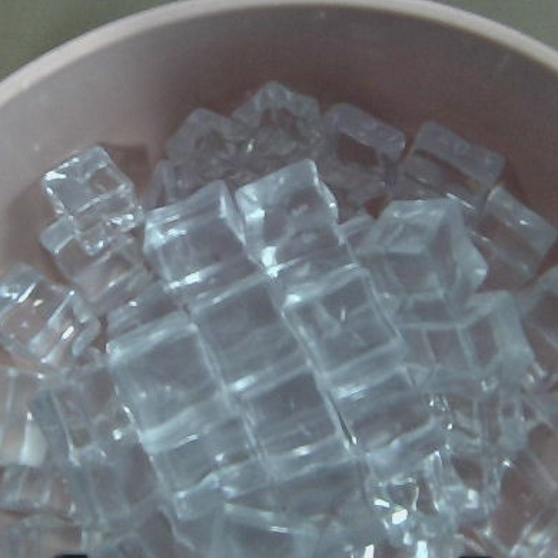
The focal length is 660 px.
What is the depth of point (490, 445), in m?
0.17
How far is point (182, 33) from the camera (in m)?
0.13
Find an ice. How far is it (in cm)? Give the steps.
Position in the image: (37, 316)
Endpoints: (0, 282), (78, 356)
Apparent span = √((78 - 0)² + (356 - 282)²) = 108 px
True span ≈ 2.9 cm
Distance from the camera = focal length · true span / apparent span = 660 · 2.9 / 108 = 17.7 cm
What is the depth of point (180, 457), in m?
0.16
